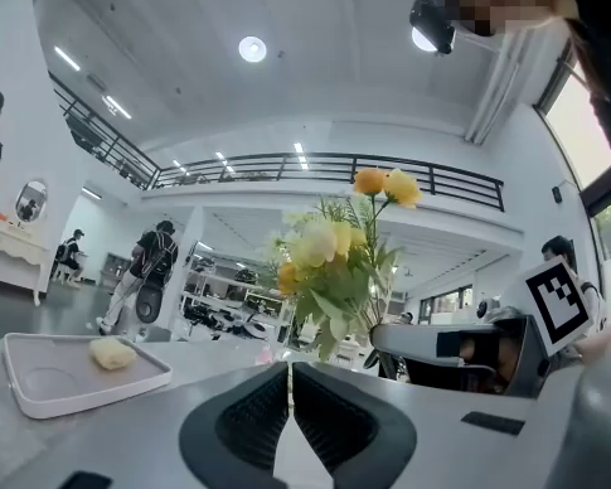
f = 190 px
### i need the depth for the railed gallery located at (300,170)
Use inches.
From the lens, the railed gallery located at (300,170) is about 126 inches away.

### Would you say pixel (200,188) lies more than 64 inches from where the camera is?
yes

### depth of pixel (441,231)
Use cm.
Pixel (441,231) appears at a camera distance of 229 centimetres.

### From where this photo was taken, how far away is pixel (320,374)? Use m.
In camera coordinates, pixel (320,374) has a depth of 0.08 metres.

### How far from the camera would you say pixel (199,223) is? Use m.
The z-distance from the camera to pixel (199,223) is 3.12 metres.

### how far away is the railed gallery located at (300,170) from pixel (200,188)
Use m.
Measured point to point, pixel (200,188) and the railed gallery located at (300,170) are 1.86 metres apart.

